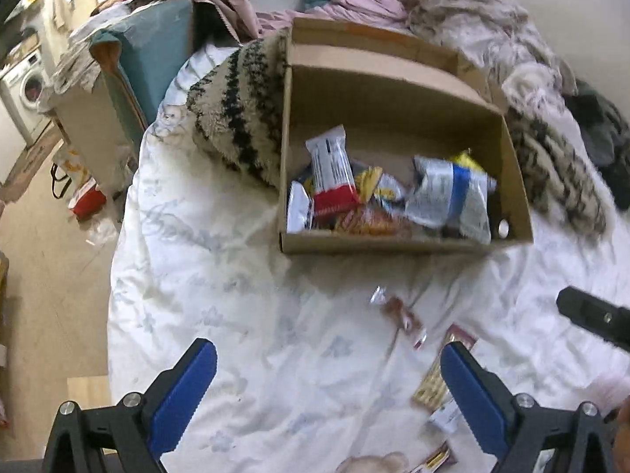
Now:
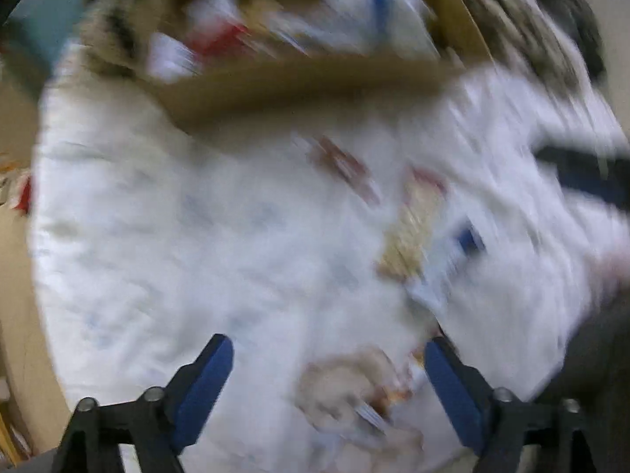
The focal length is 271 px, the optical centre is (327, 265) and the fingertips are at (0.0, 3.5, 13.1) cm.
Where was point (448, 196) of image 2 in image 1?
[475, 348]
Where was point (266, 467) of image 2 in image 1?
out of view
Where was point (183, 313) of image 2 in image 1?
[263, 402]
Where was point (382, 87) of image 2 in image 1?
[444, 253]
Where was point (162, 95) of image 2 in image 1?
[284, 236]
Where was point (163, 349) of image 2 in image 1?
[239, 424]
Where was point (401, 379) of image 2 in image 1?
out of view
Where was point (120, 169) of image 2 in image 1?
[223, 266]
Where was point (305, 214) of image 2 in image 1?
[370, 351]
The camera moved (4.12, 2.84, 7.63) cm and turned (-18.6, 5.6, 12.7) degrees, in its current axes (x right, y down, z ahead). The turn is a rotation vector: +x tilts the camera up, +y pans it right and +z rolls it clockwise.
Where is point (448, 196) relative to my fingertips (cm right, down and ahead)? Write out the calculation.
In image 1: (475, 348)
Lens distortion: too large to triangulate
Depth ≈ 21.6 cm
Right of the camera ≈ 10.6 cm
Down from the camera ≈ -6.0 cm
From the fingertips = (right, down, depth) - fingertips = (10.6, -6.0, 21.6) - (0.0, 3.5, 13.1) = (10.6, -9.5, 8.5) cm
Between the fingers? no
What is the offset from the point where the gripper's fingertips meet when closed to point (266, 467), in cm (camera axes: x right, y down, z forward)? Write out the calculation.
In image 1: out of view, so can't triangulate
Depth ≈ 14.8 cm
Right of the camera ≈ -4.3 cm
Down from the camera ≈ 14.3 cm
From the fingertips = (right, down, depth) - fingertips = (-4.3, 14.3, 14.8) - (0.0, 3.5, 13.1) = (-4.3, 10.8, 1.7) cm
Between the fingers? no
